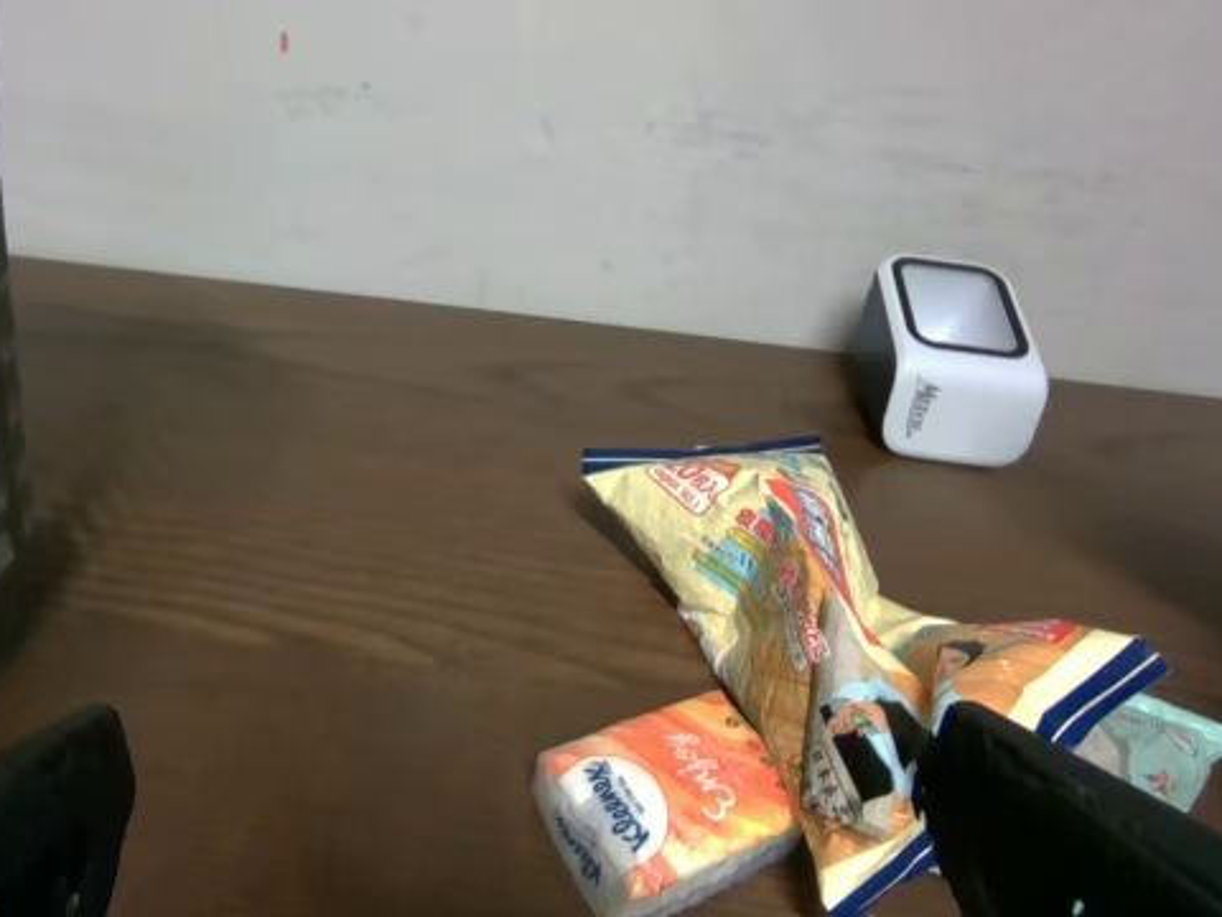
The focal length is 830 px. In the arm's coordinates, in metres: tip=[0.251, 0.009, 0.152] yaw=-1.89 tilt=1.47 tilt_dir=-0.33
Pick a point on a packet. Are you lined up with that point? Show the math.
Packet: at (663, 803)
Where the gripper would land, going straight down: below the image
Offset right in the image ≈ 0.056 m
Offset up in the image ≈ 0.088 m
Image right, in the arm's axes = (cos(yaw), sin(yaw)) = (cos(-1.89), sin(-1.89)) = (-0.314, -0.949)
Image up, in the arm's axes = (-sin(yaw), cos(yaw)) = (0.949, -0.314)
Move = offset right × image right + offset up × image up = 0.056 × (-0.314, -0.949) + 0.088 × (0.949, -0.314) = (0.066, -0.081) m
New position = tip + move = (0.251, 0.009) + (0.066, -0.081) = (0.317, -0.072) m
Distance to move = √(0.066² + (-0.081)²) = 0.104 m
Lined up (within 0.02 m)? 0.104 ≥ 0.02, so no
